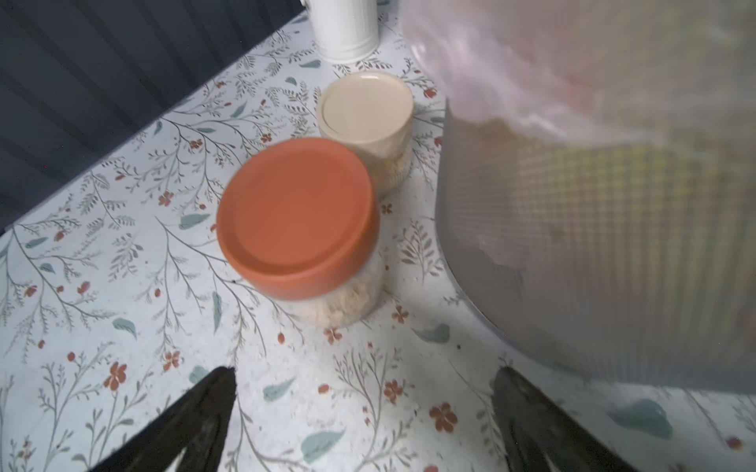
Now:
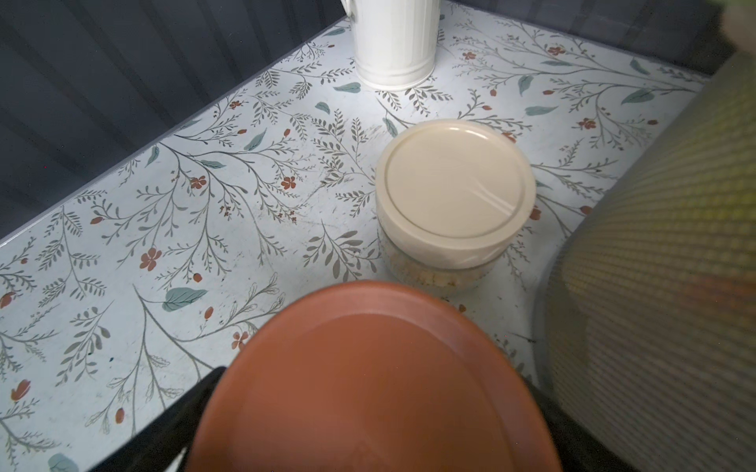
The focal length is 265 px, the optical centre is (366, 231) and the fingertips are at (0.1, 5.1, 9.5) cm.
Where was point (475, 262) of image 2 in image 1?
[381, 154]
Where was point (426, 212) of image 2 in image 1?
[348, 127]
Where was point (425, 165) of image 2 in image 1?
[348, 101]
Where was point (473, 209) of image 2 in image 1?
[376, 121]
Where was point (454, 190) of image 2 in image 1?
[365, 113]
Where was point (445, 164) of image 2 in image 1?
[361, 99]
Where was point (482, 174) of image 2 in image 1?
[383, 101]
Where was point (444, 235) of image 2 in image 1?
[357, 136]
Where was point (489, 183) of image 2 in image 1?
[387, 106]
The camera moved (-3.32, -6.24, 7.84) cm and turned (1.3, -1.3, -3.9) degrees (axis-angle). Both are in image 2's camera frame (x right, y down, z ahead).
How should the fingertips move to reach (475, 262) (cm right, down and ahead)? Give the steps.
In image 1: (381, 154)
Lens distortion: small, but non-square pixels can throw off triangulation
Depth ≈ 12.5 cm
Right of the camera = (x − centre x) × depth ÷ focal length = (475 − 366) × 12.5 ÷ 265 = 5.1 cm
Down from the camera = (y − centre y) × depth ÷ focal length = (262 − 231) × 12.5 ÷ 265 = 1.5 cm
Offset = (right, down, depth) − fingertips = (5.1, 1.5, 12.5) − (0.1, 5.1, 9.5) = (5.0, -3.6, 3.0) cm
Is that point where the fingertips would close? no
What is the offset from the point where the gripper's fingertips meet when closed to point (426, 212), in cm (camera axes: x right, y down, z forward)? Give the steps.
In image 1: (348, 127)
Lens distortion: small, but non-square pixels can throw off triangulation
Depth ≈ 12.5 cm
Right of the camera = (x − centre x) × depth ÷ focal length = (426 − 366) × 12.5 ÷ 265 = 2.8 cm
Down from the camera = (y − centre y) × depth ÷ focal length = (212 − 231) × 12.5 ÷ 265 = -0.9 cm
Offset = (right, down, depth) − fingertips = (2.8, -0.9, 12.5) − (0.1, 5.1, 9.5) = (2.7, -6.0, 3.0) cm
Is that point where the fingertips would close? no
